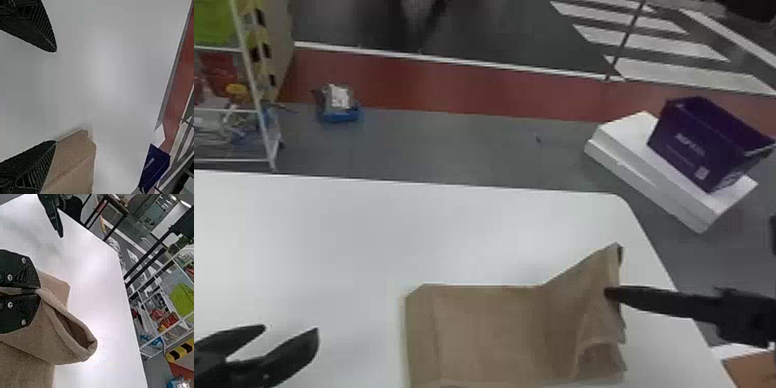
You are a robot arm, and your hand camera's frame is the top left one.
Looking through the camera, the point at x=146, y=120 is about 56.0 centimetres away.
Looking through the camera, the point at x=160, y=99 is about 54.3 centimetres away.
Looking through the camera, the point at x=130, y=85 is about 41.5 centimetres away.
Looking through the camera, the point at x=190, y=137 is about 487.1 centimetres away.
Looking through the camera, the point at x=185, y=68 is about 258.2 centimetres away.
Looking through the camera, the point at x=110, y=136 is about 47.5 centimetres away.
